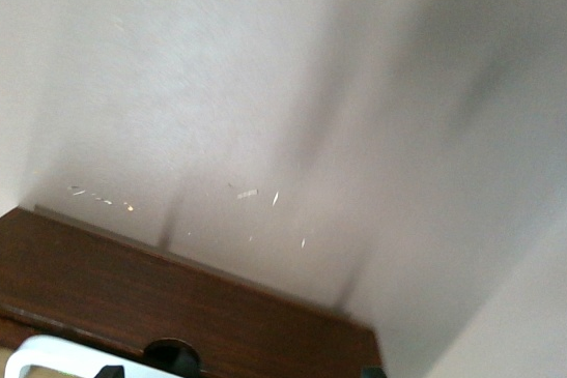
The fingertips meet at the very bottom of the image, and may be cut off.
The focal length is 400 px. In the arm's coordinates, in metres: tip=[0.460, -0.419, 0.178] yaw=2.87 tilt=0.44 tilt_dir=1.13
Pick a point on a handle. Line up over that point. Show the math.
Handle: pixel (51, 352)
Going straight down, the gripper lands at: (273, 189)
Error right in the image ≈ -0.108 m
Error up in the image ≈ -0.026 m
Image right, in the arm's axes = (cos(yaw), sin(yaw)) = (cos(2.87), sin(2.87)) = (-0.963, 0.268)
Image up, in the arm's axes = (-sin(yaw), cos(yaw)) = (-0.268, -0.963)
Move = error right × image right + error up × image up = -0.108 × (-0.963, 0.268) + (-0.026) × (-0.268, -0.963) = (0.111, -0.004) m
New position = tip + move = (0.460, -0.419) + (0.111, -0.004) = (0.571, -0.423) m
Distance to move = √(0.111² + (-0.004)²) = 0.111 m
Lined up to begin with (within 0.02 m)? 0.111 ≥ 0.02, so no
